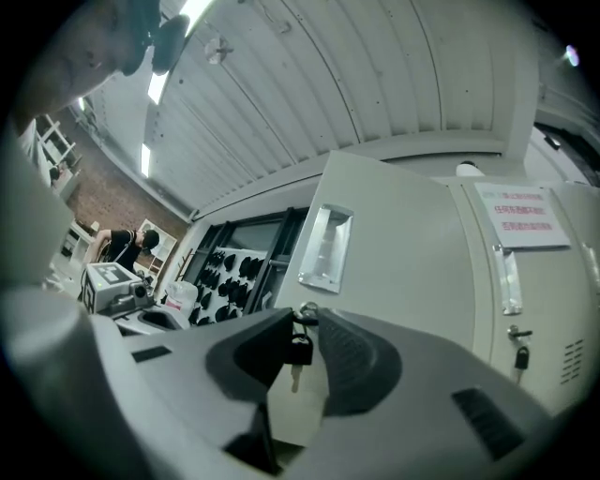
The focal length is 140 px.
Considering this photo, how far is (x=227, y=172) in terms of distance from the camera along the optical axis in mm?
1868

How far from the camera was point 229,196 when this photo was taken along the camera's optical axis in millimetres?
2329

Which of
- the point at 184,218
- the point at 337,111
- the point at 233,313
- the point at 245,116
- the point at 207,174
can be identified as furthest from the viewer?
the point at 184,218

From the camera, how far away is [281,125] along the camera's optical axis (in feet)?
3.697

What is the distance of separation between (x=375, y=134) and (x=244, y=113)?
1262mm

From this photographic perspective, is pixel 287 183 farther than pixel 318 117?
Yes

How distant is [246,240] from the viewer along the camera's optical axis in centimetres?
216.6

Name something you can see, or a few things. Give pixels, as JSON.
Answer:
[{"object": "small black key", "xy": [298, 352]}, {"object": "door", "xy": [412, 252]}]

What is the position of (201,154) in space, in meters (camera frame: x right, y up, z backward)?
(-1.535, 1.250, -1.639)

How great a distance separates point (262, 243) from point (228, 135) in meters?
1.431

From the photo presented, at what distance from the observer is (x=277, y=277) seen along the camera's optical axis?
1.350 meters

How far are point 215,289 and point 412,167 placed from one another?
262.6 cm

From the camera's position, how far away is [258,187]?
1.814 meters

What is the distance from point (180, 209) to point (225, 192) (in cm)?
223.2

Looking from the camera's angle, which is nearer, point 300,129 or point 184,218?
point 300,129

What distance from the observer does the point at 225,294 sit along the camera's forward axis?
5.048 feet

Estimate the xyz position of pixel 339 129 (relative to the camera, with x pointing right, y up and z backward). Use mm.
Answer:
(311, 952, -1041)

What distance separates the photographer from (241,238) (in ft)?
7.523
